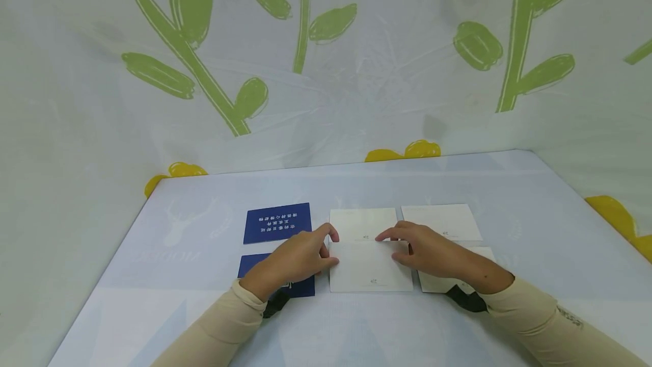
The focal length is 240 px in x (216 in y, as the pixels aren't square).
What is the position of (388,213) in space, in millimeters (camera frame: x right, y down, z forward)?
(132, 73, 520)

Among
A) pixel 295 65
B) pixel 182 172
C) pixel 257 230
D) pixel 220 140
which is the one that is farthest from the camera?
pixel 182 172

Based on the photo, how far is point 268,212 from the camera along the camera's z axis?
0.544 m

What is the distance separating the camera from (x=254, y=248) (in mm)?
482

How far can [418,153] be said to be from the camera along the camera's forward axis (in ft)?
2.073

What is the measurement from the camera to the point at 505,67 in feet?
1.601

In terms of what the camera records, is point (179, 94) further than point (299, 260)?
Yes

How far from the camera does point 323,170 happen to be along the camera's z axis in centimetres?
62.3

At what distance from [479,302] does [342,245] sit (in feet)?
0.751

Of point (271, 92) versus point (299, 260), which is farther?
point (271, 92)

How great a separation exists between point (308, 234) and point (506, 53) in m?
0.542

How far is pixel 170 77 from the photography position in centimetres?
45.7

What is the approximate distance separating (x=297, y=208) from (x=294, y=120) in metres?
0.222

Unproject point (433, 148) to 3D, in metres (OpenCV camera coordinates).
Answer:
(0.277, -0.098, 0.624)

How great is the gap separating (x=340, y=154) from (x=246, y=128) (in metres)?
0.236

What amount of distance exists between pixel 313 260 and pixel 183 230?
1.083ft

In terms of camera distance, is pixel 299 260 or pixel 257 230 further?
pixel 257 230

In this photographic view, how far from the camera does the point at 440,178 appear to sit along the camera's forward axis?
1.885 feet

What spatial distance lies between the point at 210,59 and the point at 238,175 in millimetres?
306

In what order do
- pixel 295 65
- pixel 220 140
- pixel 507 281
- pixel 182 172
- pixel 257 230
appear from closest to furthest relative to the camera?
pixel 507 281, pixel 295 65, pixel 257 230, pixel 220 140, pixel 182 172

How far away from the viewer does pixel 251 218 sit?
0.535 meters

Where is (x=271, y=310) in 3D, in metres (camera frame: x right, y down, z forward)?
(-0.086, 0.216, 0.364)

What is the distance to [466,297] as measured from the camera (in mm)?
365
